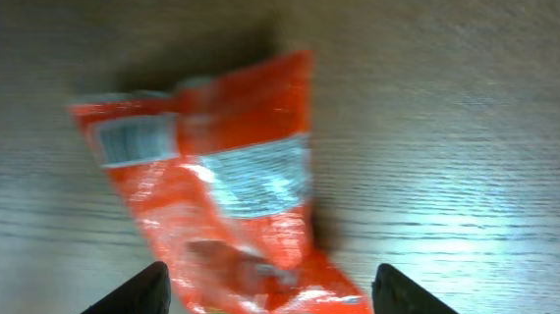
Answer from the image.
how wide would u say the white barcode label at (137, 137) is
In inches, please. Around 0.7in, I'd say.
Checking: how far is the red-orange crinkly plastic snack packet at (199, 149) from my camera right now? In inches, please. The red-orange crinkly plastic snack packet at (199, 149) sits about 4.8in away.
